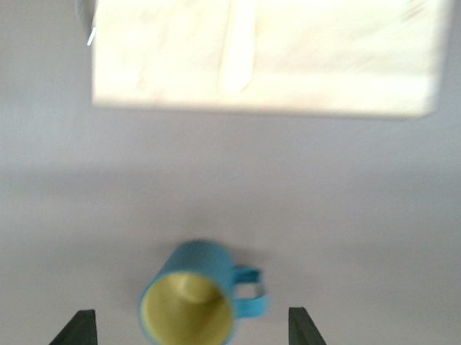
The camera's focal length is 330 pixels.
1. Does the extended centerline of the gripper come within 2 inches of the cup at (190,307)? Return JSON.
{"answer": false}
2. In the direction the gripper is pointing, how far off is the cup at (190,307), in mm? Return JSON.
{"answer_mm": 177}
